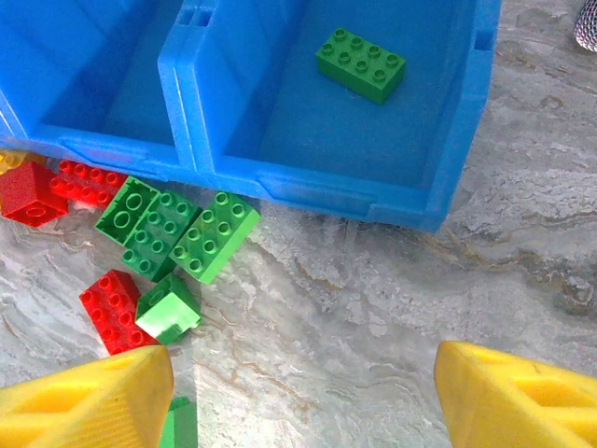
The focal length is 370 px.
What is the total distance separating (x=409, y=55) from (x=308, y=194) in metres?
0.159

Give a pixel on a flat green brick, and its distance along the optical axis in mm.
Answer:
(359, 63), 276 mm

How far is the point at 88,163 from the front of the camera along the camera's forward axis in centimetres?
28.0

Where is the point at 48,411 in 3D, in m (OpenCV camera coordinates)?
(-0.049, 0.037, 0.071)

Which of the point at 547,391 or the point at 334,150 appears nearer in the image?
the point at 547,391

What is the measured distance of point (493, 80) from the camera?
10.99 inches

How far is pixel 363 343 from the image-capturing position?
0.238 meters

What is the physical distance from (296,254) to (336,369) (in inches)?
3.23

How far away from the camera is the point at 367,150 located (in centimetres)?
27.6

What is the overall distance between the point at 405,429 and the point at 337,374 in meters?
0.051

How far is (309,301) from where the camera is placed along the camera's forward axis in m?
0.252

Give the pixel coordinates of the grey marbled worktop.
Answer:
[373,299]

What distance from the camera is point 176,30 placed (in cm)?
19.4

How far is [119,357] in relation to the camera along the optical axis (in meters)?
0.084

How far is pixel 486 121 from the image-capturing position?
10.63 inches

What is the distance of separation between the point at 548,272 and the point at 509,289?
0.090ft

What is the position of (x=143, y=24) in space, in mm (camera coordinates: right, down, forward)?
(-149, -190, 343)

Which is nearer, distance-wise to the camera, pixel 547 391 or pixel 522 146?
pixel 547 391

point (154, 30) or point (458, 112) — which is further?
point (154, 30)
